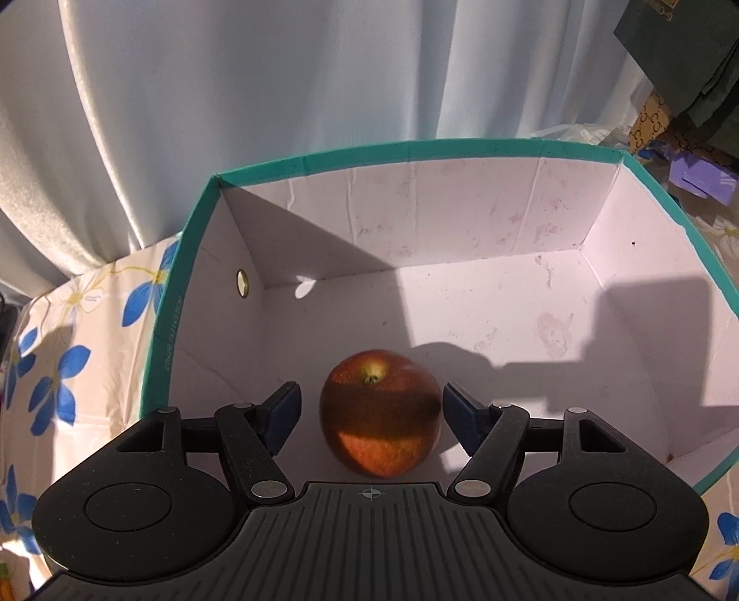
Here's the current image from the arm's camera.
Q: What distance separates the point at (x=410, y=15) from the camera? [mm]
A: 228 millimeters
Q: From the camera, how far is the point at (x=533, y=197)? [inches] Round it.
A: 9 inches
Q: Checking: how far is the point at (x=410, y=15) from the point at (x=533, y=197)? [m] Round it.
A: 0.20 meters
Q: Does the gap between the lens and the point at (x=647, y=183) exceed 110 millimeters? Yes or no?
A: yes
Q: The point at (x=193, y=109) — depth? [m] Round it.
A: 0.23 meters
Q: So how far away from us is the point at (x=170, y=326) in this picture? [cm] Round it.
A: 12 centimeters
